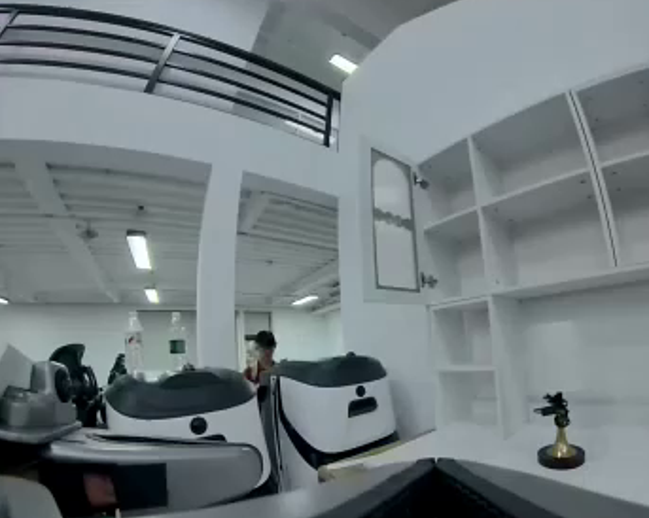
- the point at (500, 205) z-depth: 87 centimeters
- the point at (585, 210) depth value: 74 centimeters
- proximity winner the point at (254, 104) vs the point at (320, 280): the point at (254, 104)
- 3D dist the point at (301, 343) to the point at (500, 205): 436 centimeters
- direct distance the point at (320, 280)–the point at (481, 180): 370 centimeters
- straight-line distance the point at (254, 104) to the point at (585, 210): 300 centimeters
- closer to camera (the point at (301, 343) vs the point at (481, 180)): the point at (481, 180)
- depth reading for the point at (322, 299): 453 centimeters
